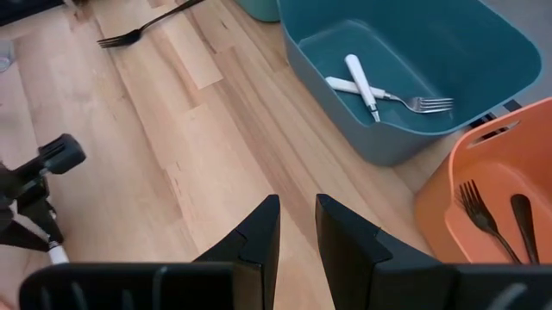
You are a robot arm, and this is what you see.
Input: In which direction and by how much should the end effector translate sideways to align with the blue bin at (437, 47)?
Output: Roughly 0.205 m right.
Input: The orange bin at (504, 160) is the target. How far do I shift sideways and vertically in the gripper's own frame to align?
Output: Move 0.272 m right and 0.068 m down.
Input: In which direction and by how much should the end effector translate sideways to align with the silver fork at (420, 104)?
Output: Roughly 0.192 m right.
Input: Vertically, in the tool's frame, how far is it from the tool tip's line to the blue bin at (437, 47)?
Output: 0.062 m up.
